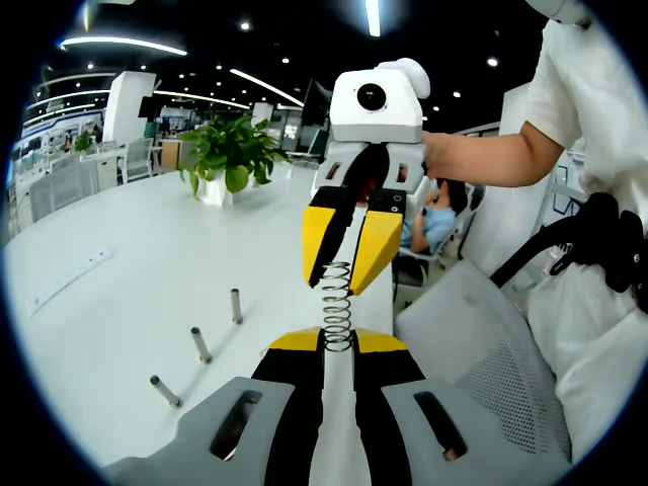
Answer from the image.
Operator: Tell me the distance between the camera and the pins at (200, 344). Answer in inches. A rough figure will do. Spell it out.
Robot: Seven inches
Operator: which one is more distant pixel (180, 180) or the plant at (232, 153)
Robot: Pixel (180, 180)
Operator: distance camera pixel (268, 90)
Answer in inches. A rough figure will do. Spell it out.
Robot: One hundred ninety-two inches
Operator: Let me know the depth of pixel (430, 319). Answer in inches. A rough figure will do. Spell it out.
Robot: Eleven inches
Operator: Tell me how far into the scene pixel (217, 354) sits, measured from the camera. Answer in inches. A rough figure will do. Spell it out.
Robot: Eight inches
